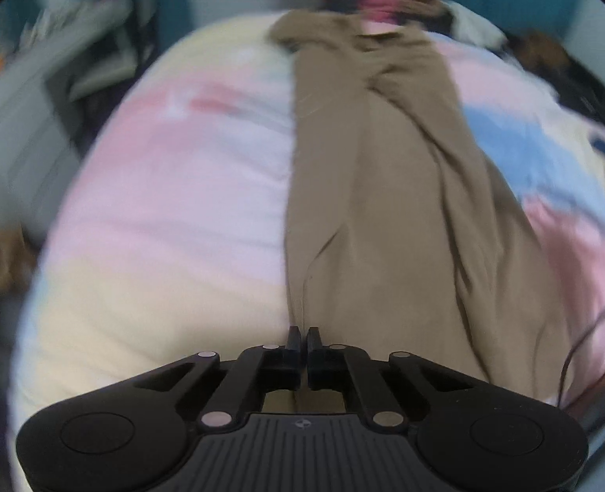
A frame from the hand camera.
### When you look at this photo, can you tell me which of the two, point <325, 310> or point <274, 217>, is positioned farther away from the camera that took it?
point <274, 217>

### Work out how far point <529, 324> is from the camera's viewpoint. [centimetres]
18.5 centimetres

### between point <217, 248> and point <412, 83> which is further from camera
point <412, 83>

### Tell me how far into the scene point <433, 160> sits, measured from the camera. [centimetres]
27.8 centimetres

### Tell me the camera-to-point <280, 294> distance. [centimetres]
20.3 centimetres

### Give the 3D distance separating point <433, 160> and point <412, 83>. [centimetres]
16.1 centimetres

